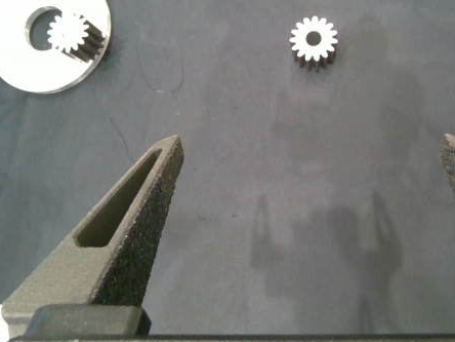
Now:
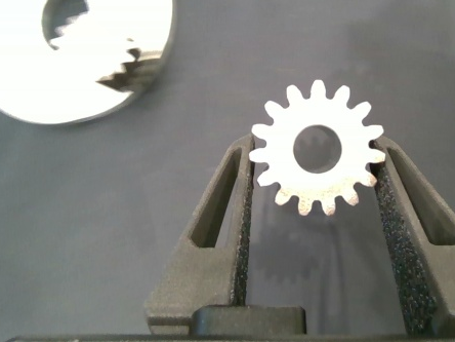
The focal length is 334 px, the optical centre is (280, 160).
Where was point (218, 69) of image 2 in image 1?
[145, 35]
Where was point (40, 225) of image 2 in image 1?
[50, 159]
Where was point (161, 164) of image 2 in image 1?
[121, 100]
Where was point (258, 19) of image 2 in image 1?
[163, 1]
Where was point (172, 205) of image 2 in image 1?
[133, 122]
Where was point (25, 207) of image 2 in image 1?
[38, 151]
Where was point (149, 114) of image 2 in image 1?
[107, 73]
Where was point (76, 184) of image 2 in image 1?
[69, 127]
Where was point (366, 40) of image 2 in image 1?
out of view
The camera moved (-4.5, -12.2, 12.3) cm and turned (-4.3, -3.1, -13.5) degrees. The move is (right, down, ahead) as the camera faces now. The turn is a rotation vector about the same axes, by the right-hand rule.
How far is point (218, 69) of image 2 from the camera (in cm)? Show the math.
Match in image 1: (145, 35)
Lens distortion: small
Corrected for the turn = (145, 35) rotated by (4.3, 3.1, 13.5) degrees = (197, -19)
Parallax in y = -19 − 69 = -88 px
Pixels from centre = -19 − 160 = -179 px
Depth = (focal length × move down − pixels from centre × move ahead) / parallax = (334 × (-12.2) − (-179) × 12.3) / (-88) = (-4074.8 − (-2201.7)) / (-88) = -1873.1 / (-88) = 21.3 cm
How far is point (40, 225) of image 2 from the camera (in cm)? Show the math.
Match in image 1: (50, 159)
Lens distortion: small
Corrected for the turn = (50, 159) rotated by (4.3, 3.1, 13.5) degrees = (83, 84)
Parallax in y = 84 − 225 = -141 px
Pixels from centre = 84 − 160 = -76 px
Depth = (focal length × move down − pixels from centre × move ahead) / parallax = (334 × (-12.2) − (-76) × 12.3) / (-141) = (-4074.8 − (-934.8)) / (-141) = -3140 / (-141) = 22.3 cm
